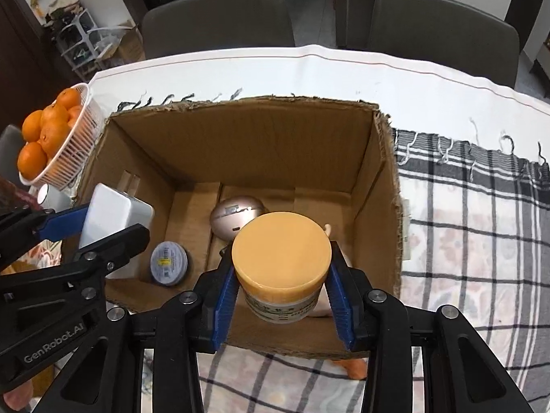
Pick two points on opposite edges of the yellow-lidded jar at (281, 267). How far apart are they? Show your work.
True size ≈ 3.9 cm
Opposite edges: (238, 279), (332, 253)
Apparent size = sqrt((332 - 238)^2 + (279 - 253)^2) = 98 px
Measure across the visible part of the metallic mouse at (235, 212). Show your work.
True size ≈ 5.8 cm
Opposite edges: (213, 233), (252, 197)
Apparent size = sqrt((252 - 213)^2 + (233 - 197)^2) = 53 px
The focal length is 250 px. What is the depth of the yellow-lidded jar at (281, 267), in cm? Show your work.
Depth = focal length * true size / apparent size = 250 * 3.9 / 98 = 9.9 cm
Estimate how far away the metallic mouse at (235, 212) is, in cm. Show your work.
Depth = focal length * true size / apparent size = 250 * 5.8 / 53 = 27.4 cm
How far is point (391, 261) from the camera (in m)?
0.113
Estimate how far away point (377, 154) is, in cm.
15.6
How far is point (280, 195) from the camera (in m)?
0.286
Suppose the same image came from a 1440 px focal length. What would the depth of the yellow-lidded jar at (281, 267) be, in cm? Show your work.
Depth = focal length * true size / apparent size = 1440 * 3.9 / 98 = 57.3 cm
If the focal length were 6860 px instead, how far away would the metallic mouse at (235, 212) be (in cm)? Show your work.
Depth = focal length * true size / apparent size = 6860 * 5.8 / 53 = 750.7 cm
